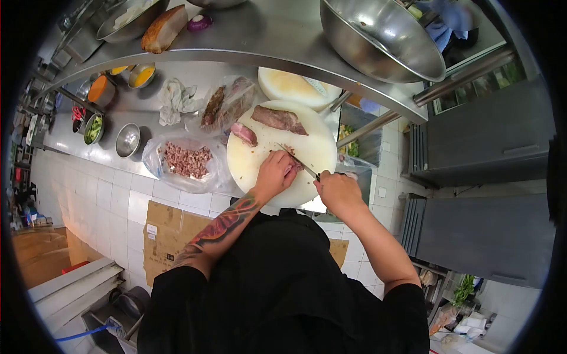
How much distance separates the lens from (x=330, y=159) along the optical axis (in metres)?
0.601

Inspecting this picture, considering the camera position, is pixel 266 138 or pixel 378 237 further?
pixel 266 138

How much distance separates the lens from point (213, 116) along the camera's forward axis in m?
0.635

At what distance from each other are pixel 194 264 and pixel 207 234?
9.3 cm

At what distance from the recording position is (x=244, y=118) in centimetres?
57.2

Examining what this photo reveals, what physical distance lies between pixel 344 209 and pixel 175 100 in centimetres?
74.6

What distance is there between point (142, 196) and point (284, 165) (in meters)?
1.442

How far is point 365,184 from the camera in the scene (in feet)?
3.208

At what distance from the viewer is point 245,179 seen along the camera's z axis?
1.836ft

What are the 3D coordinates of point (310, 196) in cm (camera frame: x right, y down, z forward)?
(8.4, 4.9, 59.5)

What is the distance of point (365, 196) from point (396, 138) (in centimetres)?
119.5

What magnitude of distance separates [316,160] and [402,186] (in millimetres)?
1639

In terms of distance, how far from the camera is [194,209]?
1.374 m

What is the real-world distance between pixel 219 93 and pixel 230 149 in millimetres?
258

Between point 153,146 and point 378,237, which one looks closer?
point 378,237

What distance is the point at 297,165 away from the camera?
0.562m

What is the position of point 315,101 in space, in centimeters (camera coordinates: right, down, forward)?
(11.5, -29.8, 62.9)

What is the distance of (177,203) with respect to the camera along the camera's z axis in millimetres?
1334

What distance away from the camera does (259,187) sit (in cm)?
50.1

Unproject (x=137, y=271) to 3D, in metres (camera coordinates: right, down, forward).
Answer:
(-1.350, 0.827, 1.099)
